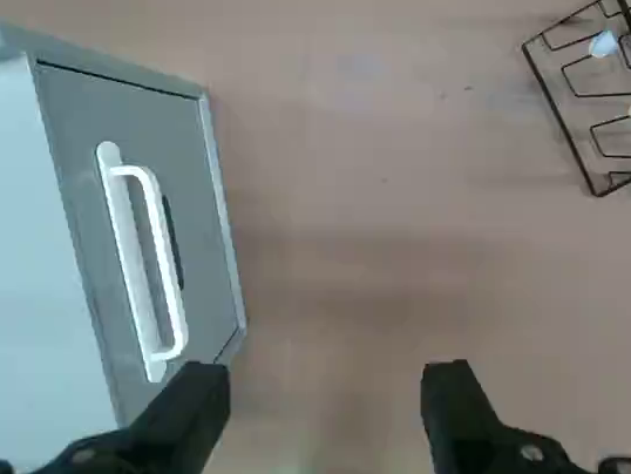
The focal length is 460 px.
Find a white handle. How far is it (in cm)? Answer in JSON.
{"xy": [113, 169], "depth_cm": 35.3}
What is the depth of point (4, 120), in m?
0.286
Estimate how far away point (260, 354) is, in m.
0.663
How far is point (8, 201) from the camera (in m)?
0.299
